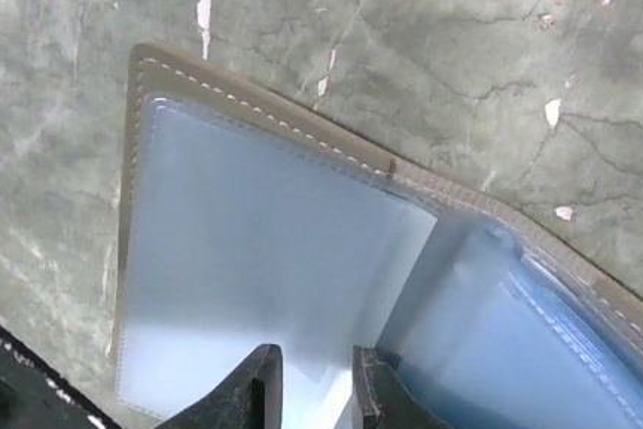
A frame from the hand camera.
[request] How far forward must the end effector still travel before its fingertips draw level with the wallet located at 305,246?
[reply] roughly 1.0 inches
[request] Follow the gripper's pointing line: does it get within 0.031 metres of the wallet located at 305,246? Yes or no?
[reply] yes
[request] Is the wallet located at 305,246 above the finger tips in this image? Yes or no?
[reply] yes
